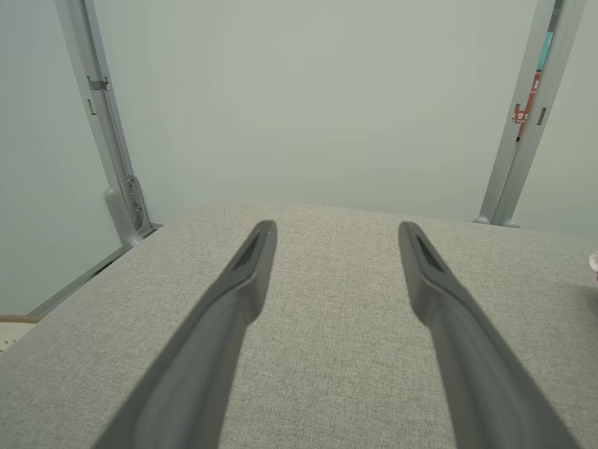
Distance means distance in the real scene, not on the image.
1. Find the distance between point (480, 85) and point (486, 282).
Around 47.2 cm
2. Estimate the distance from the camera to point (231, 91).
Around 72.5 cm
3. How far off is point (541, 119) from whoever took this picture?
Around 56.2 cm
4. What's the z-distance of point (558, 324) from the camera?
Around 24.3 cm
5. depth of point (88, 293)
Around 33.4 cm
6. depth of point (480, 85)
Around 56.7 cm
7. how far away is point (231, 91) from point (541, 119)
Around 68.3 cm
